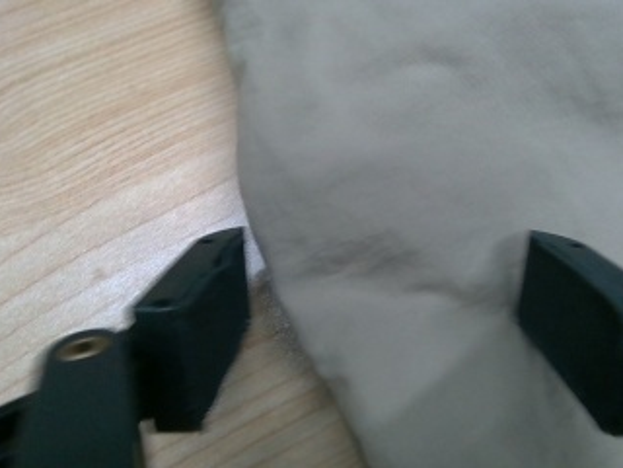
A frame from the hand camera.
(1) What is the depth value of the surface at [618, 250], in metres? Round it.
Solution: Maybe 0.09 m.
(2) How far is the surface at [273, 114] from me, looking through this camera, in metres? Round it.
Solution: It's roughly 0.11 m from the lens.
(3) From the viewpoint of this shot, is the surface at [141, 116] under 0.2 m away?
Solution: Yes.
